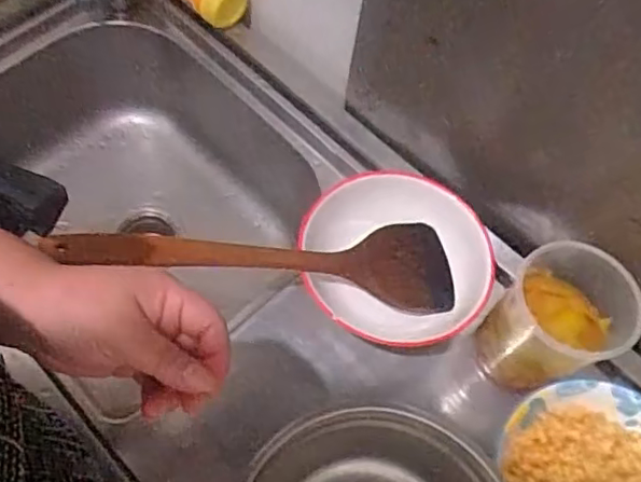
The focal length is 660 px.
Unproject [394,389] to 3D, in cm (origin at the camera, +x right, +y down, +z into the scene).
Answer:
(7.1, 14.4, 64.0)

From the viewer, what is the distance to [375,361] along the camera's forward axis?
0.637 meters

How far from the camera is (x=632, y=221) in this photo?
1.870 ft

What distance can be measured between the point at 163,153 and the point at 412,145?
0.374 meters

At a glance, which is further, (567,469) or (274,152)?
(274,152)

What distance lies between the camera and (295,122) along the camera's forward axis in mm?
760

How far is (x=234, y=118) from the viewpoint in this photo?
844 millimetres

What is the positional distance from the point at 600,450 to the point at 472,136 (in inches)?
11.99

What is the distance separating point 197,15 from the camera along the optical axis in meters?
0.767

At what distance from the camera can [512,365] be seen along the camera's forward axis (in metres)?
0.604

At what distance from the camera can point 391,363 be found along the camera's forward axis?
637 mm

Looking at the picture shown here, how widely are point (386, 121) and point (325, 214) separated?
13.9cm

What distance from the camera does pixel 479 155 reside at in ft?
2.189

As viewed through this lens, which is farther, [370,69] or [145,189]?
[145,189]

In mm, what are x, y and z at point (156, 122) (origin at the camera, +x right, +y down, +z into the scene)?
(-225, -163, 891)

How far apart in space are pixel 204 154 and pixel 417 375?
43.6 centimetres

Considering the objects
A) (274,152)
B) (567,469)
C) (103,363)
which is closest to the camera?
(103,363)

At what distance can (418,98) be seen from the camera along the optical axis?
0.700 m

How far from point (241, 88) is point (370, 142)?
0.564ft

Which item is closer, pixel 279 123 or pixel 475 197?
pixel 475 197

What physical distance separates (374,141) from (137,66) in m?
0.334

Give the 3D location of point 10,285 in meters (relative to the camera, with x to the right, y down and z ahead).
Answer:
(-0.166, 0.024, 0.339)

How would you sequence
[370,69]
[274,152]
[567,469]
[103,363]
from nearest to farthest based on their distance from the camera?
[103,363] → [567,469] → [370,69] → [274,152]
